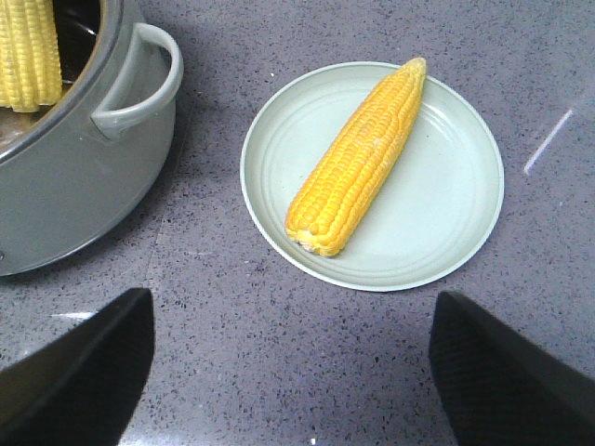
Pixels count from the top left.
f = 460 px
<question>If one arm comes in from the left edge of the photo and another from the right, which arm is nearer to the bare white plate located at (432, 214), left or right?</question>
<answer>right</answer>
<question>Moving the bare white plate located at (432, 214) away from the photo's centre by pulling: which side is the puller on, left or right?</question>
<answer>right</answer>
